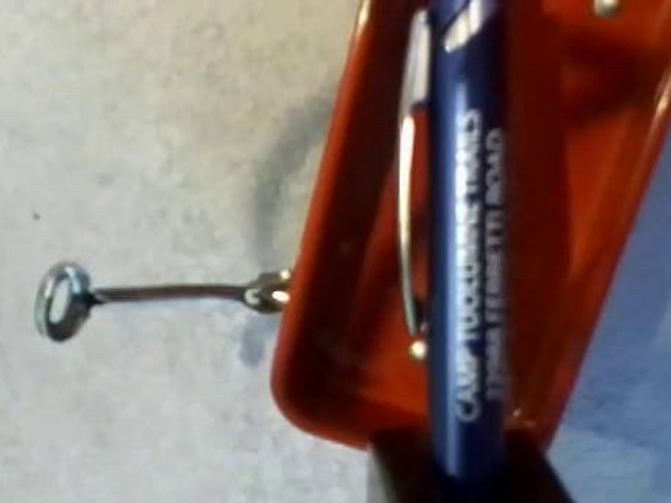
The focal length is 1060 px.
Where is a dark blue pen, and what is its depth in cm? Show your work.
Position in the image: (467, 160)
Edges: (429, 204), (505, 204)
Apparent size = 505 - 429 = 76 px
Actual size ≈ 1.1 cm
Depth = focal length * actual size / apparent size = 1060 * 1.1 / 76 = 15.3 cm
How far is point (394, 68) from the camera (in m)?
0.176
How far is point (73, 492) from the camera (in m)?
0.252
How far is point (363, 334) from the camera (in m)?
0.193
